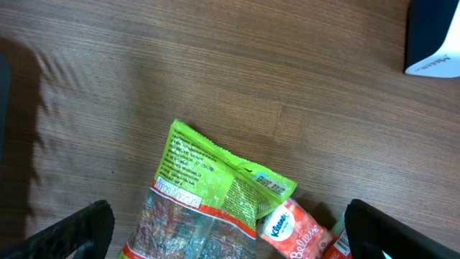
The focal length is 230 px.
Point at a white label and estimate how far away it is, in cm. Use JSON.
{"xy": [175, 191], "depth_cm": 22.3}
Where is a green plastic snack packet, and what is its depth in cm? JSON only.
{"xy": [216, 191], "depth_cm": 22.2}
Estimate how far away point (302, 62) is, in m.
0.28
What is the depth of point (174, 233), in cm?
23.1
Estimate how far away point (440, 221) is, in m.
0.31
